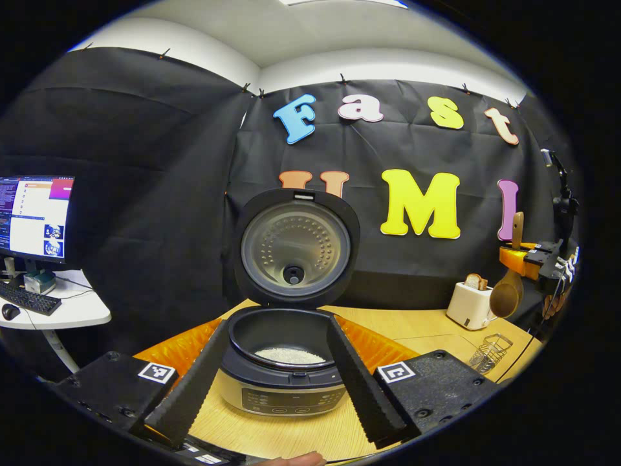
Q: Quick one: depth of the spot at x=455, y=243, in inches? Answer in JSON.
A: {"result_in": 27.5}
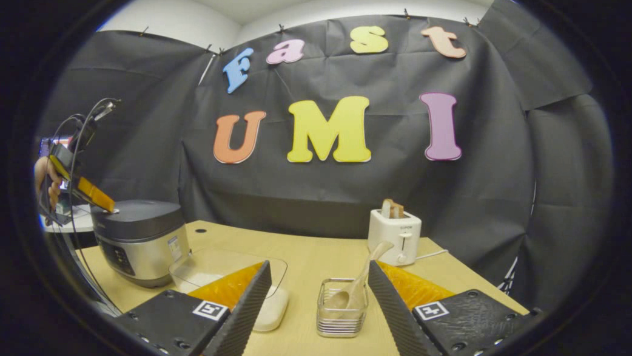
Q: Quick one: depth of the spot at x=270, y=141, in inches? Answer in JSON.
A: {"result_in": 34.7}
